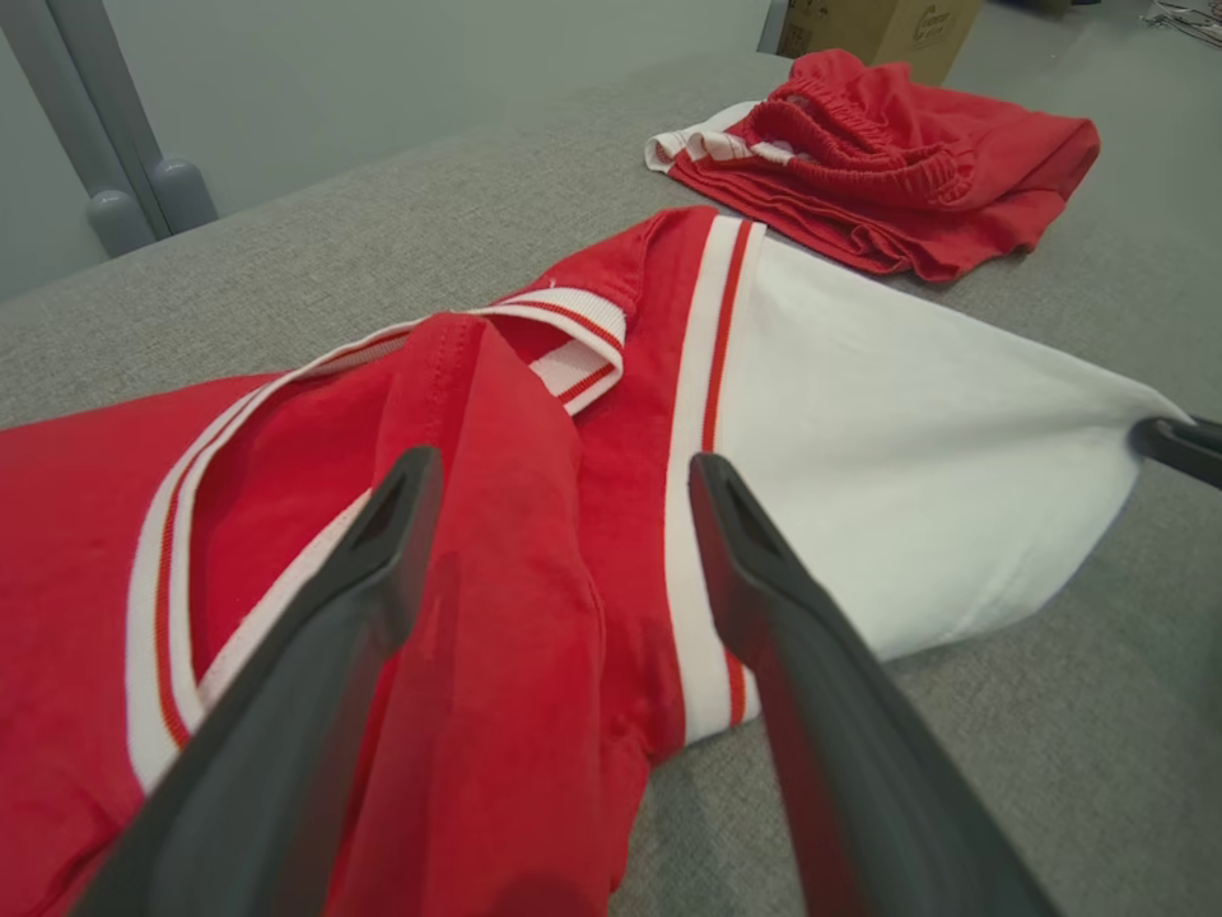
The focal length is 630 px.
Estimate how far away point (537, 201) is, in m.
0.25
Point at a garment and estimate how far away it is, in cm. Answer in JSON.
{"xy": [910, 176], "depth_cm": 23.4}
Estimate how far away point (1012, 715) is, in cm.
15.3
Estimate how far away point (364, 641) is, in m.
0.07
